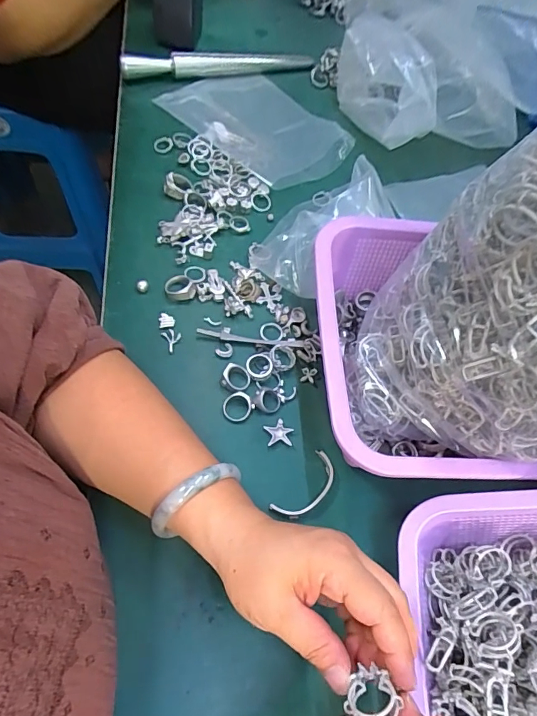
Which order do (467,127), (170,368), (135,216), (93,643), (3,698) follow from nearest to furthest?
(3,698) → (93,643) → (170,368) → (135,216) → (467,127)

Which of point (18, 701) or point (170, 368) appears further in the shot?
point (170, 368)

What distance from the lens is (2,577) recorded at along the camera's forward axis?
17.8 centimetres

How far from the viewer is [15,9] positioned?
2.236 ft

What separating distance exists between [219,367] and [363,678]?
0.841ft

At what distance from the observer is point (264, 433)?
36.3 cm

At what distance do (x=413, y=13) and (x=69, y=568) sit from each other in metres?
0.65

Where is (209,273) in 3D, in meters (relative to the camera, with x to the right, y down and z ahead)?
(-0.057, -0.073, 0.440)

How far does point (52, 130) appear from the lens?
37.38 inches

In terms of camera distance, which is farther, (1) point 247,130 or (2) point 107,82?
(2) point 107,82

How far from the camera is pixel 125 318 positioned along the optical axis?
405 millimetres

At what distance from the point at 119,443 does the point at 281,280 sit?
238mm

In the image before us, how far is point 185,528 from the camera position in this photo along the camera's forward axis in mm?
255

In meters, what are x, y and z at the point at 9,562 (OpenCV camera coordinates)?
(-0.119, 0.095, 0.183)

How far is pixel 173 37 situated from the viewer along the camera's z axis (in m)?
0.63

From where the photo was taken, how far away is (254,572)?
0.729 feet

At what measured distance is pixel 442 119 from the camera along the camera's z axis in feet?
1.77

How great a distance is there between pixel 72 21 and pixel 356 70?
0.38 m

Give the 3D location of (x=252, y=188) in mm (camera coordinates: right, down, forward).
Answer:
(-19, -171, 515)

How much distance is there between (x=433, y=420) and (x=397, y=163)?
0.37 m

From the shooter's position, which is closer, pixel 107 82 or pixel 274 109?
pixel 274 109

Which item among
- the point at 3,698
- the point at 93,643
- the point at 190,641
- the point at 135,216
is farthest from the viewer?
the point at 135,216
